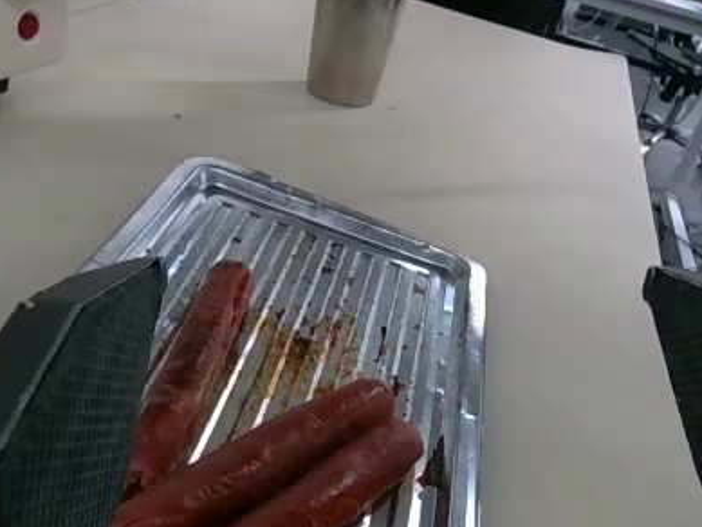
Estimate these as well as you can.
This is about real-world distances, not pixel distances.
Distance (point (x=29, y=36), point (x=381, y=246)):
0.205 metres.
point (x=612, y=192) depth from viewpoint:
0.453 metres.
point (x=161, y=150) to point (x=323, y=349) dist:
0.165 metres.
distance from camera to point (x=161, y=150):
0.362 metres.
